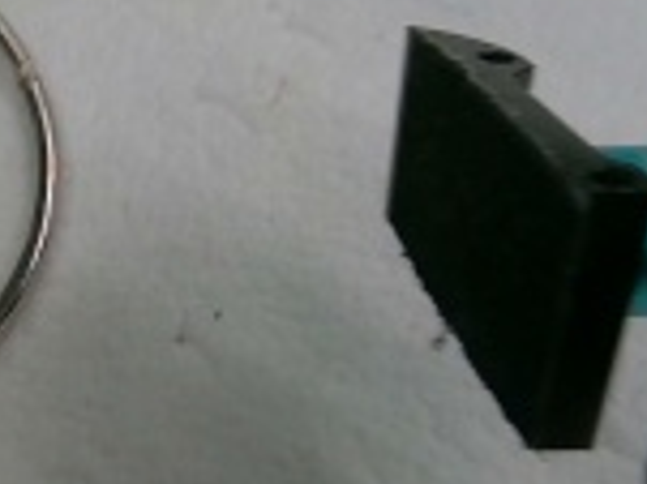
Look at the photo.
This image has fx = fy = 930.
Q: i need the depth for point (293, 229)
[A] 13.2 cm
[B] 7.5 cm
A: A
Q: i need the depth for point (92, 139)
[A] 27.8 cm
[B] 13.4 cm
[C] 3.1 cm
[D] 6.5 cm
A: B
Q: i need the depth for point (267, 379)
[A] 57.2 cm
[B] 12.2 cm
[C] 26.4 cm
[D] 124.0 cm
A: B
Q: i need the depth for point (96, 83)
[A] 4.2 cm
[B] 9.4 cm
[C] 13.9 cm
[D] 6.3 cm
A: C
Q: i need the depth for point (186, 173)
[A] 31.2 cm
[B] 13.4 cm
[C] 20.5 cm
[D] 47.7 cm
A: B
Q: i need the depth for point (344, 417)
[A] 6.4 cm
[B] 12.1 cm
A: B
